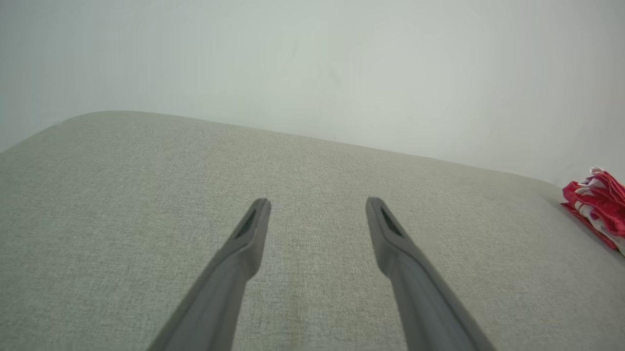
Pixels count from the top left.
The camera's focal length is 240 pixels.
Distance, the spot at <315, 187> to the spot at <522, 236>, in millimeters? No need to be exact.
261 millimeters
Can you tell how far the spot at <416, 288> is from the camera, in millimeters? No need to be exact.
63 millimeters
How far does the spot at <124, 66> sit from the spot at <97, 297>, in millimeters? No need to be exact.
565 millimeters
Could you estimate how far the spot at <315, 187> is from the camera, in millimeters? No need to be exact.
274 millimeters
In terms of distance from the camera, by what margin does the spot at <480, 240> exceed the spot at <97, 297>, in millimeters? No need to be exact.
115 millimeters
